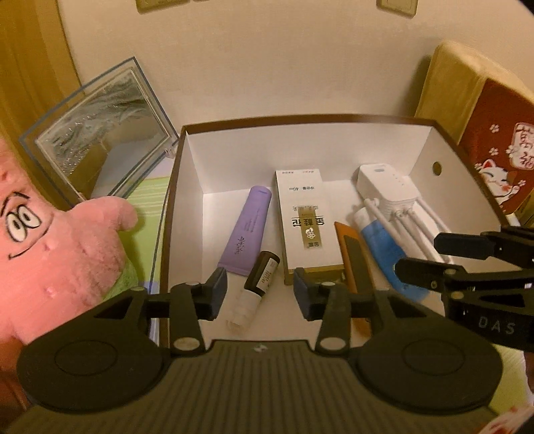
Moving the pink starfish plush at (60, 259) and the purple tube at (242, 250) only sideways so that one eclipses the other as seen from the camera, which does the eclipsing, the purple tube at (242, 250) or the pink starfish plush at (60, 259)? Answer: the pink starfish plush
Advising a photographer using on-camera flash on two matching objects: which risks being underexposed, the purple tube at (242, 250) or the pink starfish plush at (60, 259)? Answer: the purple tube
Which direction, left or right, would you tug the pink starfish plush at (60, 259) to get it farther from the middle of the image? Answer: left
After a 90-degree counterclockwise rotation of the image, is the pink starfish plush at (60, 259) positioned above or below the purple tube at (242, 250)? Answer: below
